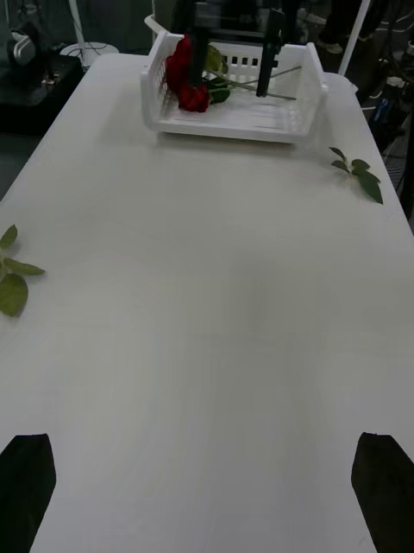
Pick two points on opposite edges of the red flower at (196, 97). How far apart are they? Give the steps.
Real span ≈ 6.8 cm
Edges: (178, 97), (208, 98)
Apparent span = √((208 − 178)² + (98 − 97)²) = 30 px
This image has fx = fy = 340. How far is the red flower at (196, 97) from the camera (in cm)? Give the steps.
Distance = focal length × real span / apparent span = 340 × 6.8 / 30 = 77.1 cm
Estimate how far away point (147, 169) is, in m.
0.661
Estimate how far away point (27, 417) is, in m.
0.380
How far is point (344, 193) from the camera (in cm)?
64.9
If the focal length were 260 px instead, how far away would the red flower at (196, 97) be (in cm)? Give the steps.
Distance = focal length × real span / apparent span = 260 × 6.8 / 30 = 58.9 cm
